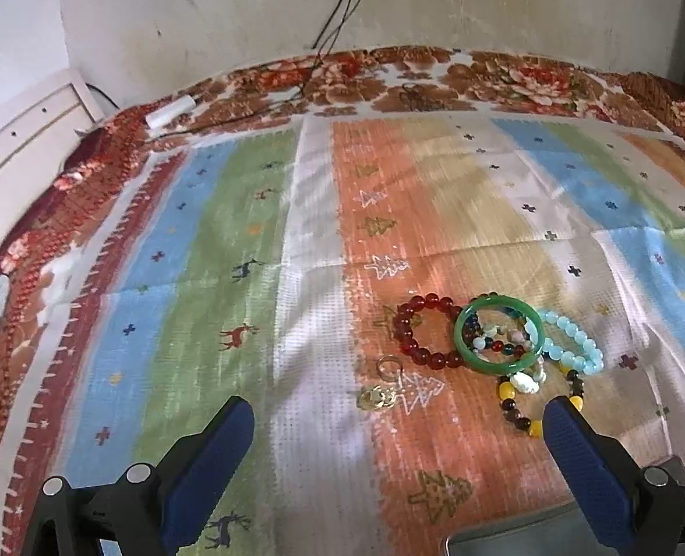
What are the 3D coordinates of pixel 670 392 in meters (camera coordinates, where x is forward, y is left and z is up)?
(0.191, -0.267, -0.093)

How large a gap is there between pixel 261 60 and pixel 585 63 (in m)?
1.002

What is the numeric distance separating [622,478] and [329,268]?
316mm

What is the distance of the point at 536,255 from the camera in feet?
1.089

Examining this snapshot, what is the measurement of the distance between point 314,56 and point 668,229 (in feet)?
3.076

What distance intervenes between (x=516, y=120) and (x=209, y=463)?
2.542 feet

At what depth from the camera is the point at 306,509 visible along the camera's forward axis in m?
0.190

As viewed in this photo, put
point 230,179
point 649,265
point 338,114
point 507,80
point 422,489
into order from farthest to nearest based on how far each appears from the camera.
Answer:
point 507,80, point 338,114, point 230,179, point 649,265, point 422,489

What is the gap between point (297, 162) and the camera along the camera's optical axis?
1.766ft

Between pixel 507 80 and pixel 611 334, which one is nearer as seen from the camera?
pixel 611 334

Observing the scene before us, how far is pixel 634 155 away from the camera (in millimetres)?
526

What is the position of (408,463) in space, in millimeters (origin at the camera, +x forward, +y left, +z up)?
(207, -40, -121)

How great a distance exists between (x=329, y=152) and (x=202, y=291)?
1.036ft

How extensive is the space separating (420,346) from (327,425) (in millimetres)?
99

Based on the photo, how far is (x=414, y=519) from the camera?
0.589 feet

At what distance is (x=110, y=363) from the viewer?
0.296 m

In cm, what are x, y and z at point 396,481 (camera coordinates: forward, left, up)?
(19.9, -3.1, -12.8)

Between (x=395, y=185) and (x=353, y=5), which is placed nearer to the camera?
(x=395, y=185)

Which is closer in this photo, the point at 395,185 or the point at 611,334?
the point at 611,334

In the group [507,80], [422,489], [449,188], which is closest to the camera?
[422,489]

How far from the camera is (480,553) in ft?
0.504

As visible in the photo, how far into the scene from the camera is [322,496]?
0.642ft

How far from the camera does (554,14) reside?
71.7cm
